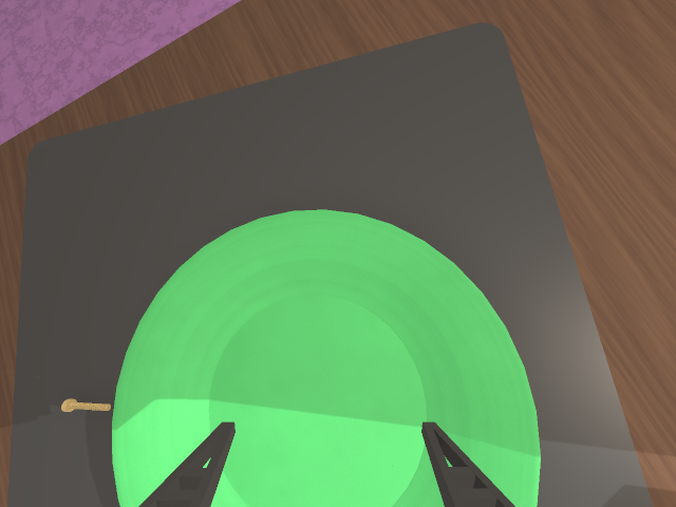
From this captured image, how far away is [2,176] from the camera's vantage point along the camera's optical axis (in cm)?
25.8

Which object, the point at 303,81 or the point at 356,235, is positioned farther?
the point at 303,81

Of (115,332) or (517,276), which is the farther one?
(115,332)

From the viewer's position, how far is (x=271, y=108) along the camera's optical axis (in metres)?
0.23

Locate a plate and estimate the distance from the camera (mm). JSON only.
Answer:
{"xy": [322, 371], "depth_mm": 183}

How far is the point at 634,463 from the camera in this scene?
0.15m

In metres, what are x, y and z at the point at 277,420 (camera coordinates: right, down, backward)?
(-0.035, 0.097, -0.183)

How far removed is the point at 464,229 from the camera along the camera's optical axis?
189mm

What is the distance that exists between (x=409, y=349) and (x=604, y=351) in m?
0.10

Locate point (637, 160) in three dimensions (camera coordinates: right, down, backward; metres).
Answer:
(0.170, -0.053, -0.180)

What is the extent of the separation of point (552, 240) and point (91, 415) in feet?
1.00

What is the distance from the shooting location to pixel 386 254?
0.18 meters

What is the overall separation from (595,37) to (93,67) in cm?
150.4

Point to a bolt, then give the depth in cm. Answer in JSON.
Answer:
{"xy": [83, 406], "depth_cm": 20.3}

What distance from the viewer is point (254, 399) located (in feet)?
0.61

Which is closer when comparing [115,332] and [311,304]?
[311,304]

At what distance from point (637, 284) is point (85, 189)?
14.38 inches

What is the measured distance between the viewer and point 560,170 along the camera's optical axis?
0.610 ft

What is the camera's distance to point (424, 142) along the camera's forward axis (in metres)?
0.20
